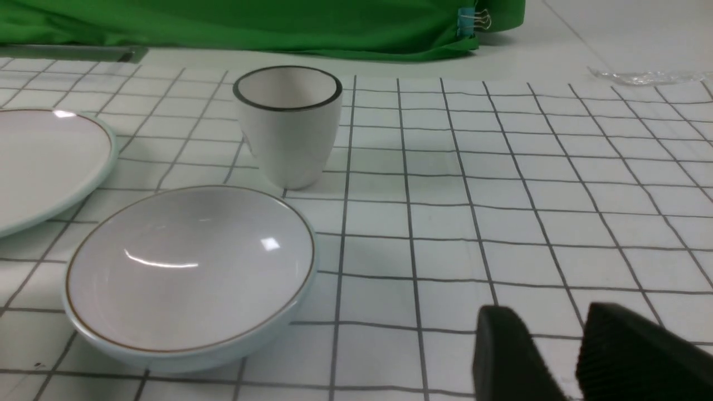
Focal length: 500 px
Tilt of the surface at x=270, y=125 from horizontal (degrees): 83°
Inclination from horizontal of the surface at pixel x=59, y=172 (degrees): 4°
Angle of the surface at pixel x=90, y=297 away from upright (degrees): 28°
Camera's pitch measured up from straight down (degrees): 52°
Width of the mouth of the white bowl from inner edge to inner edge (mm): 128 mm
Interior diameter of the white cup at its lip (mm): 70 mm
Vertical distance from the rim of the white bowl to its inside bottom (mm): 44 mm
